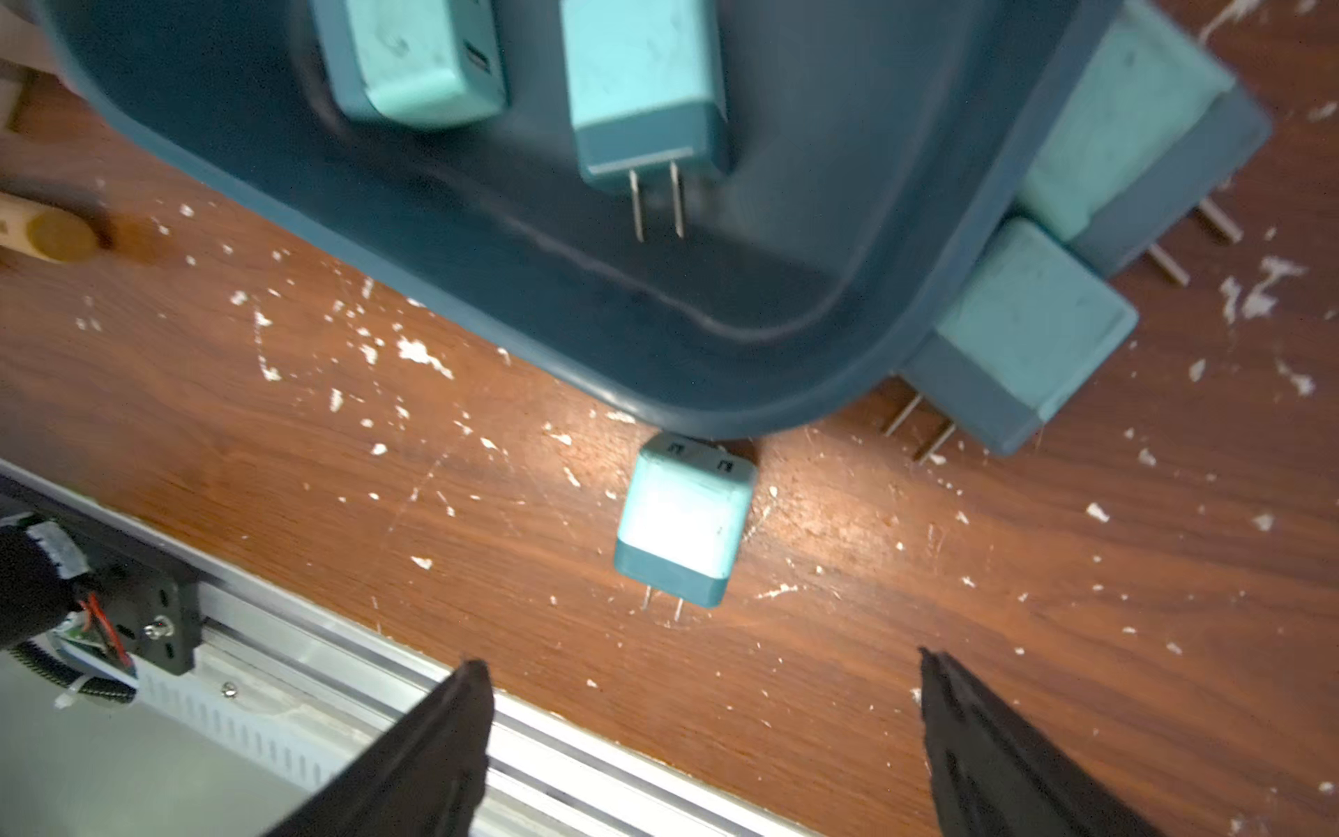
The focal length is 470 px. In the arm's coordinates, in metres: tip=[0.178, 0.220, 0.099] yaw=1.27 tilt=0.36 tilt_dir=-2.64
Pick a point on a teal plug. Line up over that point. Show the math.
Teal plug: at (690, 492)
Where the gripper would land: (755, 516)
Gap right in the picture ≈ -0.017 m
Gap up in the picture ≈ 0.018 m
Picture right, in the arm's axes = (cos(yaw), sin(yaw)) = (cos(1.27), sin(1.27)) = (0.296, 0.955)
Picture up, in the arm's axes = (-sin(yaw), cos(yaw)) = (-0.955, 0.296)
Move = gap right × picture right + gap up × picture up = -0.017 × (0.296, 0.955) + 0.018 × (-0.955, 0.296) = (-0.022, -0.011) m
Target = tip + move = (0.178, 0.220) + (-0.022, -0.011) = (0.156, 0.209) m
Length of the move = √((-0.022)² + (-0.011)²) = 0.025 m
Already lined up (within 0.02 m)? 0.025 ≥ 0.02, so no
